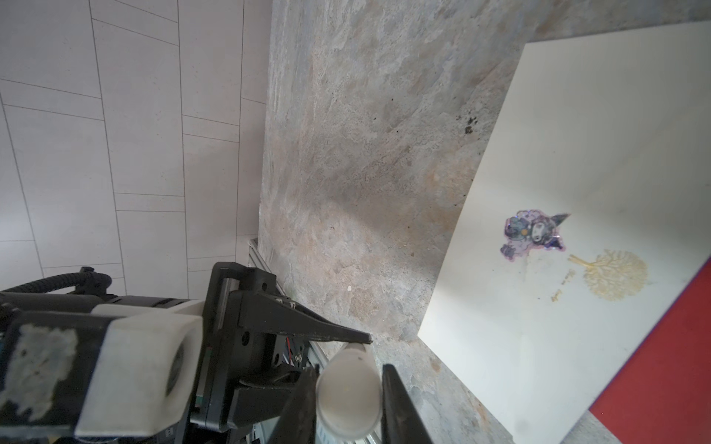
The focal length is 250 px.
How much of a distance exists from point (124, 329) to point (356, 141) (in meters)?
0.279

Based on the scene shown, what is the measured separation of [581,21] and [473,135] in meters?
0.071

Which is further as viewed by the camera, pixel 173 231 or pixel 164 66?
pixel 173 231

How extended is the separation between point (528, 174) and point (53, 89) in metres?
0.745

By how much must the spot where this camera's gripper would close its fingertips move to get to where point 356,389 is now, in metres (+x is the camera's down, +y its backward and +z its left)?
(-0.002, 0.009, -0.006)

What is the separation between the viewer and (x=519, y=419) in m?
0.166

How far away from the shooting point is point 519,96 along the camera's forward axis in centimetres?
16.1

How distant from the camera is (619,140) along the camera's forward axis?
0.125m

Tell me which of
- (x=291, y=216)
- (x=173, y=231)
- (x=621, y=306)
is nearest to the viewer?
(x=621, y=306)

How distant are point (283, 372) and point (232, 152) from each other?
0.598m

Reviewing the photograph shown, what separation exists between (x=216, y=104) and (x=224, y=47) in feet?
0.371

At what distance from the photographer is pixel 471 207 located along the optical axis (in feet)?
0.614

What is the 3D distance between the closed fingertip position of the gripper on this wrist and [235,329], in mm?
84

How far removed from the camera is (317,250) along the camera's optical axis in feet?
1.321

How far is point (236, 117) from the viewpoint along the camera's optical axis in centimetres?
61.5

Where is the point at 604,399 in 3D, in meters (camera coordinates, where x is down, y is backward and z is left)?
(0.080, -0.133, -0.140)

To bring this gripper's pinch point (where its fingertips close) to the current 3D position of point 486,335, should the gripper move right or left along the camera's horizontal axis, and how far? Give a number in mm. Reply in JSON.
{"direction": "right", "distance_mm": 106}

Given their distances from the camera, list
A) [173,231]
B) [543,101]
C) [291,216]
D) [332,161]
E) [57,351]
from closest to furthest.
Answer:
[57,351] → [543,101] → [332,161] → [291,216] → [173,231]

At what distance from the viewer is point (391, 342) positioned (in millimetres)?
270

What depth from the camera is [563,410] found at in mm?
145

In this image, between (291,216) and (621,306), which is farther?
(291,216)

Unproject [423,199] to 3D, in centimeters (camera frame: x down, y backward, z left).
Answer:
(-3.3, -22.8, -7.3)

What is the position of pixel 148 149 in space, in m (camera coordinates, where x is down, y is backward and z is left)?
(-0.188, -0.554, 0.431)

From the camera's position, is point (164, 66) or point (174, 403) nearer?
point (174, 403)

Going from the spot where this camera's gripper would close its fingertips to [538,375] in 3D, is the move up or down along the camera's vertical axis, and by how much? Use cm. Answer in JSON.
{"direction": "down", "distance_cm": 2.9}

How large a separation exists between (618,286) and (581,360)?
4.3 centimetres

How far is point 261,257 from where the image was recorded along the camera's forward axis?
0.659 metres
